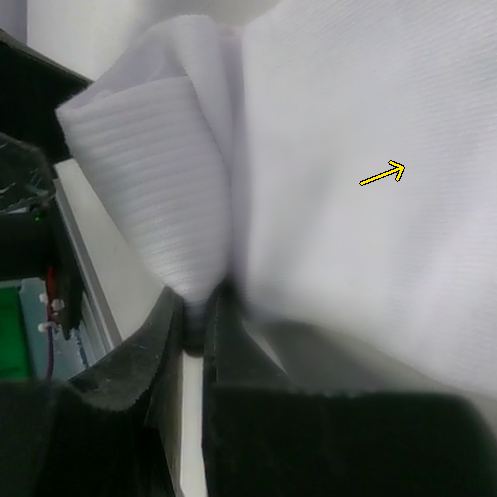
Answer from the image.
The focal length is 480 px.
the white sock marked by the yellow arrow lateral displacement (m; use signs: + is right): +0.042
